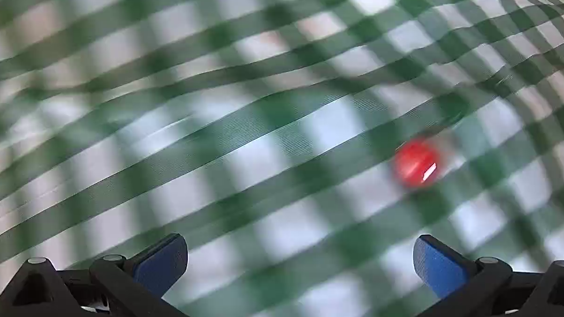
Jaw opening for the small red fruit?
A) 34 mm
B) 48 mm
A)
